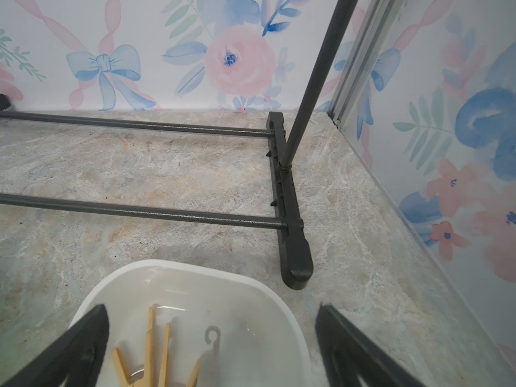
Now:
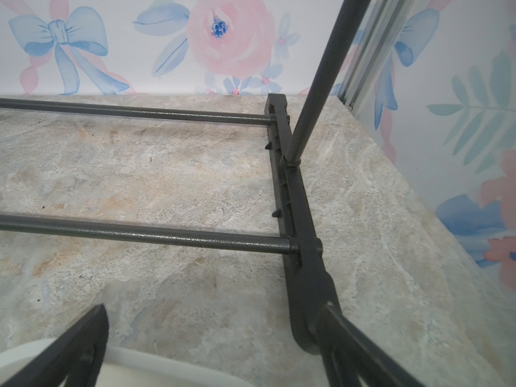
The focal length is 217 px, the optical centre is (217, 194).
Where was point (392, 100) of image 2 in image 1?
[369, 116]
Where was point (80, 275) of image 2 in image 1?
[140, 242]
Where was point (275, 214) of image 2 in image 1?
[272, 204]
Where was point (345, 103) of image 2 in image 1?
[333, 117]
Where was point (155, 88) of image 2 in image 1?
[176, 105]
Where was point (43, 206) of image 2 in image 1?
[106, 197]
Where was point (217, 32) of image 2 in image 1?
[229, 62]
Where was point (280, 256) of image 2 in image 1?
[275, 231]
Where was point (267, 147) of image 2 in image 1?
[267, 155]
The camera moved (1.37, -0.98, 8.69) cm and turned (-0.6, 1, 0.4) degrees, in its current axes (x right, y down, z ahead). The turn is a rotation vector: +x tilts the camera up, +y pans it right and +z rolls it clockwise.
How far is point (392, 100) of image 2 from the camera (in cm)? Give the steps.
Same point in image 1: (369, 116)
Lens distortion: small, but non-square pixels can throw off triangulation
Depth ~ 34.3 cm
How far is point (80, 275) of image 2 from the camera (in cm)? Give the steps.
Same point in image 1: (140, 242)
Lens distortion: small
With the camera's turn undone = (140, 242) rotated by (0.6, -1, -0.4) degrees = (136, 240)
Parallax in x = 136 - 80 = 56 px
Pixels from centre = 136 - 217 = -81 px
Depth = (focal length * move right - pixels from centre * move ahead) / parallax = (217 * 1.37 - (-81) * 8.69) / 56 = (297.29 - (-703.89)) / 56 = 1001.18 / 56 = 17.9 cm
